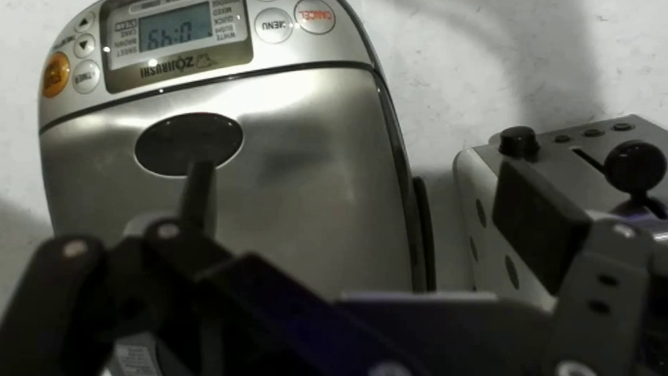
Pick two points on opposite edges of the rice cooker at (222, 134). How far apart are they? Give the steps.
Physical span ≈ 20.5 cm
Endpoints: (41, 151), (395, 119)
Apparent span = sqrt((395 - 41)^2 + (151 - 119)^2) = 355 px
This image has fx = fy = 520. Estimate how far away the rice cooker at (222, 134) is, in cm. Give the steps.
Depth = focal length * physical span / apparent span = 520 * 20.5 / 355 = 30.0 cm
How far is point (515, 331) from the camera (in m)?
0.087
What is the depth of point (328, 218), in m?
0.274
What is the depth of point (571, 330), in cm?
7.6
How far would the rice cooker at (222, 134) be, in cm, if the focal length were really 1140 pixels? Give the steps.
Depth = focal length * physical span / apparent span = 1140 * 20.5 / 355 = 65.8 cm
